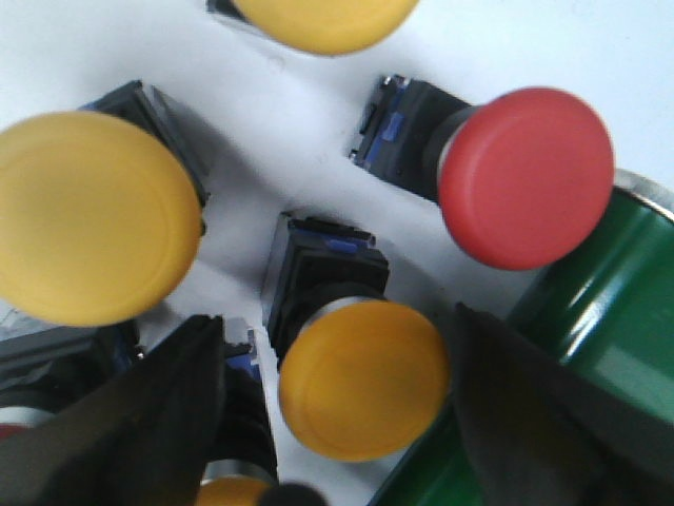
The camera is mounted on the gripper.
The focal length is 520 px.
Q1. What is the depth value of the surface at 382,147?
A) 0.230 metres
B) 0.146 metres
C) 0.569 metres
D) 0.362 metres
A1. B

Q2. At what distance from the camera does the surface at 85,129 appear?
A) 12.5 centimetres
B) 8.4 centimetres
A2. B

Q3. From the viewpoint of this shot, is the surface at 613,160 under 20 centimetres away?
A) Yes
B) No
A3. A

